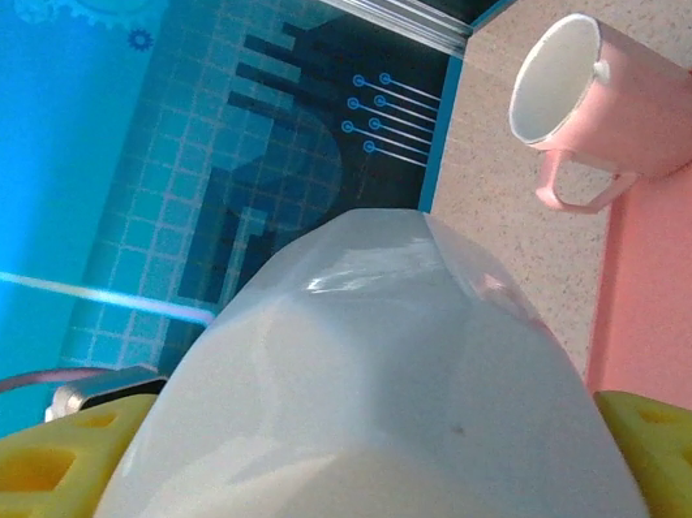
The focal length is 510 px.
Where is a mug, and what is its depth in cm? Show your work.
Position in the image: (598, 100)
Edges: (554, 209), (647, 48)
Size in pixels = √((647 − 554)² + (209 − 48)²) = 186 px
True size ≈ 10.9 cm
Depth = focal length × true size / size in pixels = 510 × 10.9 / 186 = 29.9 cm
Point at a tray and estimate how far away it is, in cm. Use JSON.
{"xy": [688, 335], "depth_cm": 31.0}
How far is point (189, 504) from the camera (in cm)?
5.2
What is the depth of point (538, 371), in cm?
7.0
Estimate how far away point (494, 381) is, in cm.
6.5
